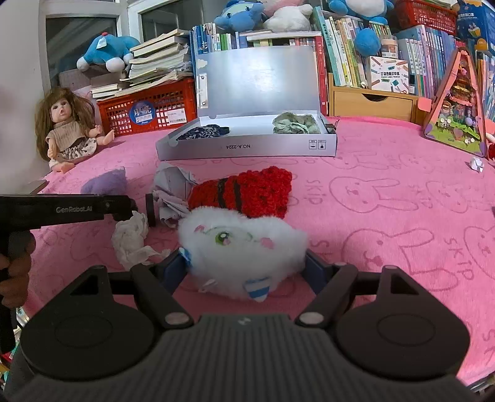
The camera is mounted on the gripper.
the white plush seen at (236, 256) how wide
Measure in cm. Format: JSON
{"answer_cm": 5}
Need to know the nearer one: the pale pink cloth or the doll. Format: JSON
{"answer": "pale pink cloth"}
